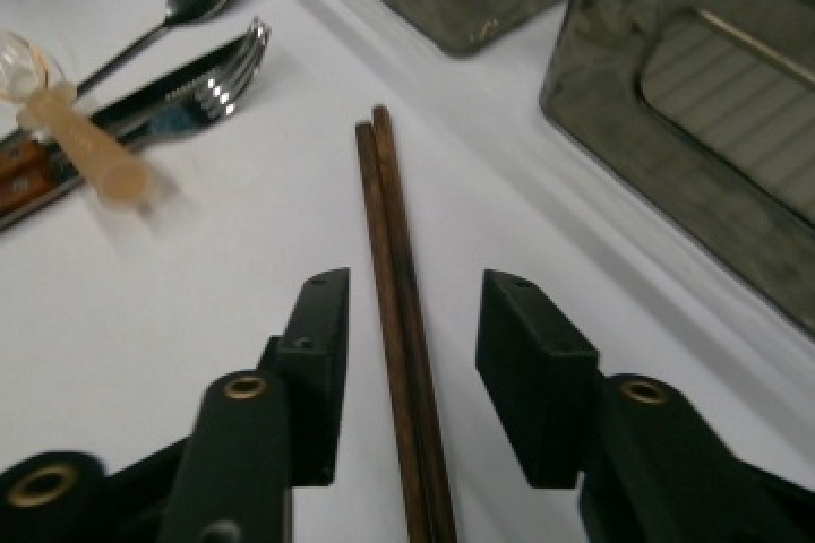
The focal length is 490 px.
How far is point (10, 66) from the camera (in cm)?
22.3
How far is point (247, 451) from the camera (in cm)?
5.6
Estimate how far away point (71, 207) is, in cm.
19.2
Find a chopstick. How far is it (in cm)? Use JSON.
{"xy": [424, 480], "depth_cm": 13.5}
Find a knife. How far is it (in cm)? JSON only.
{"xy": [19, 175], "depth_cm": 18.9}
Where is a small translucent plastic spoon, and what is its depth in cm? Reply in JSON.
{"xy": [7, 62], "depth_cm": 22.2}
